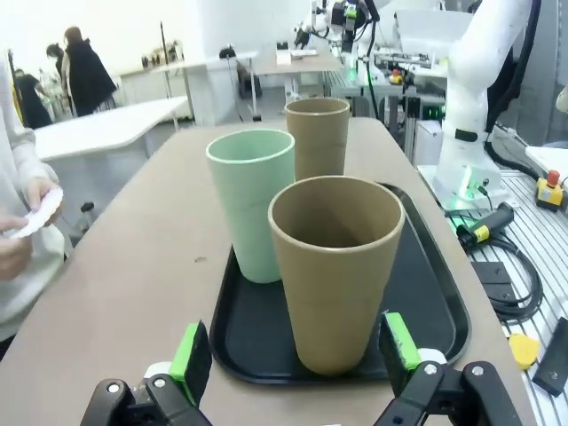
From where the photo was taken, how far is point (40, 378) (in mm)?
255

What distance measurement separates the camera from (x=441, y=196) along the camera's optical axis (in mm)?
732

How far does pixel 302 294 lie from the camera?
200 millimetres

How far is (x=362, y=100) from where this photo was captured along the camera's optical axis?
201.6 cm

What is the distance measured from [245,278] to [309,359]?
0.146m

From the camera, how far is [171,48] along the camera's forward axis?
4.202m

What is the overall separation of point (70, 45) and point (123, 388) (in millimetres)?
4015

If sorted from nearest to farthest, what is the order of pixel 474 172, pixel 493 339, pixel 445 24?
pixel 493 339, pixel 474 172, pixel 445 24

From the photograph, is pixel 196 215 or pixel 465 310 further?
pixel 196 215

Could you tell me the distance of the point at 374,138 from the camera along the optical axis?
0.729 meters

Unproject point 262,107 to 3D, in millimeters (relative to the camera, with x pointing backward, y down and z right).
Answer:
(-4182, -1472, -267)

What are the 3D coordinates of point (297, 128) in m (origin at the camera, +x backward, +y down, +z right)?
(-0.392, -0.110, 0.020)

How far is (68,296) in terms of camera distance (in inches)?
14.36

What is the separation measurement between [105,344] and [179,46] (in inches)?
190.14

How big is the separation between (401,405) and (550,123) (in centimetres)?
388.8

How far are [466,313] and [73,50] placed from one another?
13.348 feet

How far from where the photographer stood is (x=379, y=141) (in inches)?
27.78

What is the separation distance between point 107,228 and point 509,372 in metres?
0.602

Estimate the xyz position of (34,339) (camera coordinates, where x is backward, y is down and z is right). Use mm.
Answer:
(-301, 157, -317)

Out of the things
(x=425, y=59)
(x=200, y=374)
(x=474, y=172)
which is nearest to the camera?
(x=200, y=374)

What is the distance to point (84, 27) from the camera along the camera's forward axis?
4171 millimetres

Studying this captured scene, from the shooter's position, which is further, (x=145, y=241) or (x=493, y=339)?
(x=145, y=241)

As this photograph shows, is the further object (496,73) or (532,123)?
(532,123)
